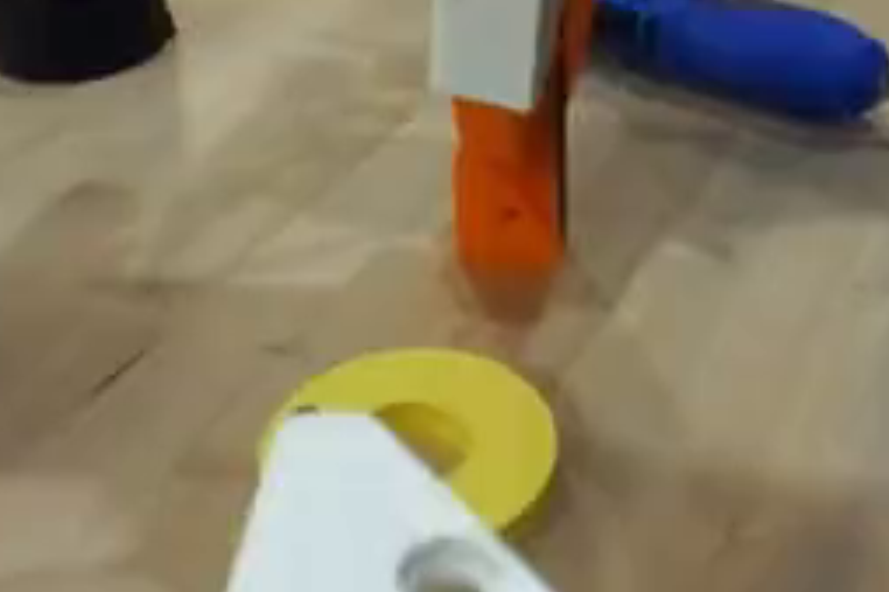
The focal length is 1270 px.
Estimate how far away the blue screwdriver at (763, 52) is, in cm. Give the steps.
Real span ≈ 4.7 cm
Edge pixels: (750, 107), (776, 2)
Span in the image = √((776 - 750)² + (107 - 2)²) = 108 px
Depth = focal length · real span / span in the image = 1270 · 4.7 / 108 = 55.3 cm
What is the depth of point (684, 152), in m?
0.550
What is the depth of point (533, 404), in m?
0.394
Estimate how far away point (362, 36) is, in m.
0.632
